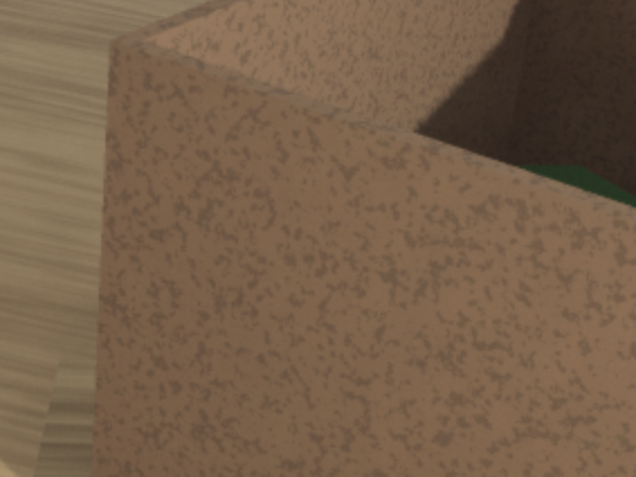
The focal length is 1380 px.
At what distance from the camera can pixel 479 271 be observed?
0.33 metres

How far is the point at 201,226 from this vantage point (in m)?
0.38

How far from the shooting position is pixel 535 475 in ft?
1.14

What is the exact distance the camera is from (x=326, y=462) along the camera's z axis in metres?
0.38

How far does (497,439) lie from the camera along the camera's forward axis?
13.79 inches

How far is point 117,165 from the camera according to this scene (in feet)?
1.26
